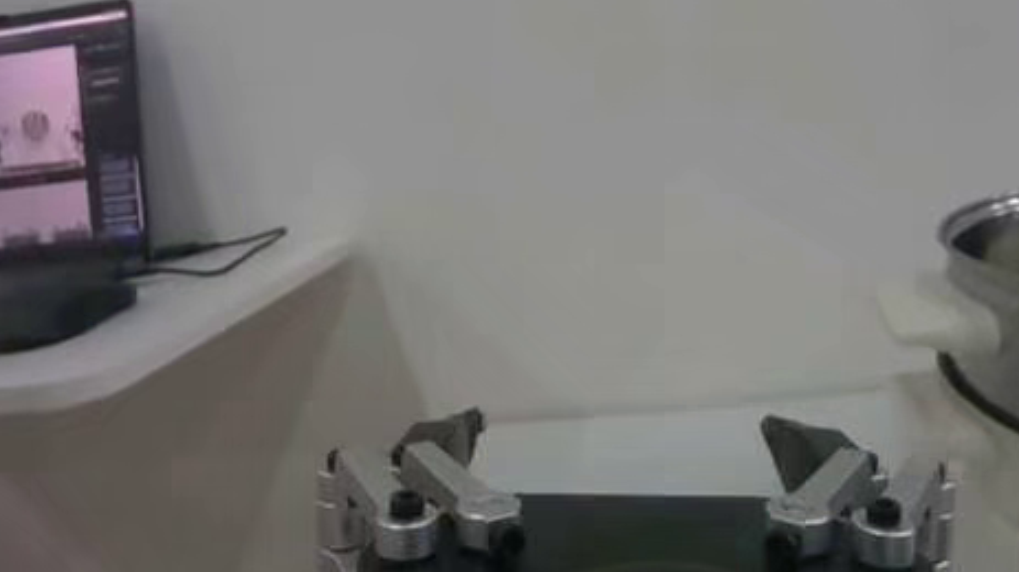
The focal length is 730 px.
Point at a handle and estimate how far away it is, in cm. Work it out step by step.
Location: (934, 317)
Edges: (879, 300), (998, 325)
Span in the image = √((998 − 879)² + (325 − 300)²) = 122 px
True span ≈ 6.1 cm
Distance from the camera = focal length × true span / span in the image = 730 × 6.1 / 122 = 36.5 cm
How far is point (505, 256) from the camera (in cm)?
71.6
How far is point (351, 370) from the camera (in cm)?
75.3
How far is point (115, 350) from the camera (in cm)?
43.4
